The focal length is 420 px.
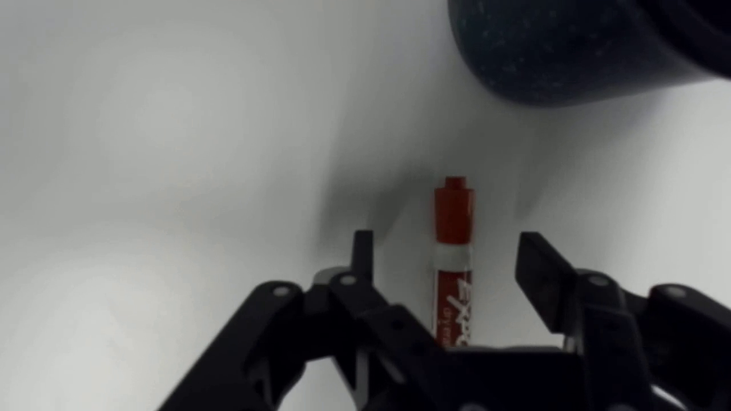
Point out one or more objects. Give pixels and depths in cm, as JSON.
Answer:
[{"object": "marker", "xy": [454, 220], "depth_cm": 17.1}]

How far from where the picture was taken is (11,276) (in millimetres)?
150

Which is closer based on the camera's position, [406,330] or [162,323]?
[406,330]

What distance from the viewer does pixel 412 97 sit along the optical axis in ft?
0.580

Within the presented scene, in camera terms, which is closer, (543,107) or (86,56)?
(86,56)

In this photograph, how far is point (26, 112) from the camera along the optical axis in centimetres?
14.6

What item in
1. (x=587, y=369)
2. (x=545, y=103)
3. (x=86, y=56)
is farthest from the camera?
(x=545, y=103)

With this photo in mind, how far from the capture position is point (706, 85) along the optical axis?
0.686 ft

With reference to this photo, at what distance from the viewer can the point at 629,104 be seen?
0.200 metres

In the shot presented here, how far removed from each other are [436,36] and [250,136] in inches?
3.44

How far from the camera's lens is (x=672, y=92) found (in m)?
0.205

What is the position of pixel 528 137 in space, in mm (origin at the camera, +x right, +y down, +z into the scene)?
(73, -32, 191)

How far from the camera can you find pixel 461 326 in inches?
6.81

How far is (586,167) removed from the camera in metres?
0.199

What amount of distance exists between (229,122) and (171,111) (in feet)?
0.068

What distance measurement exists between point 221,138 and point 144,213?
0.131 feet

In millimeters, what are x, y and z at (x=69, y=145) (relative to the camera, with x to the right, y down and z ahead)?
(-107, -22, 150)

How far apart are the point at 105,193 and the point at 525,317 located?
18.6 cm
